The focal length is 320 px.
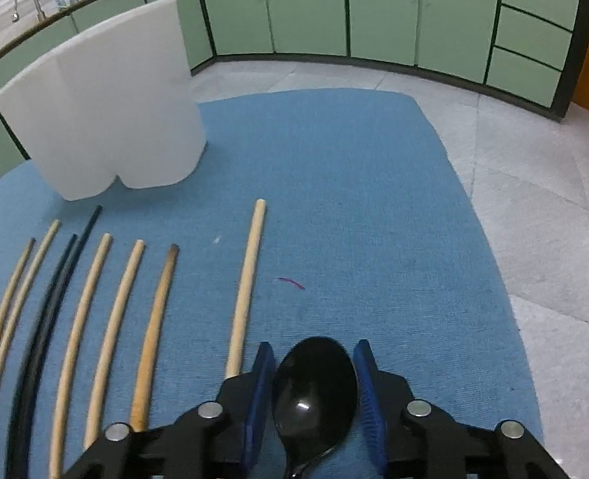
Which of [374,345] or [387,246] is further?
[387,246]

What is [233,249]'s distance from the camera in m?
0.169

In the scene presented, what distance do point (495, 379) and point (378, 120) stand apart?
20.6 cm

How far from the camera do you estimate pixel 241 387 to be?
87 millimetres

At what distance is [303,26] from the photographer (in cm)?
148.4

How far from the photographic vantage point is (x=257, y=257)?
16.3 cm

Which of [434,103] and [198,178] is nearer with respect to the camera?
[198,178]

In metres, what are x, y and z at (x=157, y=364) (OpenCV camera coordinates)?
(-0.066, 0.057, 0.131)

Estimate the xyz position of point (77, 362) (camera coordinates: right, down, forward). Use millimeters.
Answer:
(-122, 64, 134)

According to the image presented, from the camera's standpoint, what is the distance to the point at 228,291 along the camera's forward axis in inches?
6.00

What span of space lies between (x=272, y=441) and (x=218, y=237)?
11.2cm

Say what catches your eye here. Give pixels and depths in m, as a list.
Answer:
- black spoon (314,394): 0.100 m

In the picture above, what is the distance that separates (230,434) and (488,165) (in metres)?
1.160

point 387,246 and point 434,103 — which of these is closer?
point 387,246

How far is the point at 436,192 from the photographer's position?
0.589ft

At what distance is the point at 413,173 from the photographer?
0.631 feet

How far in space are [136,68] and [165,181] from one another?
0.290 feet

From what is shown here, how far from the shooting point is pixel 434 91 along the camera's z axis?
4.277ft
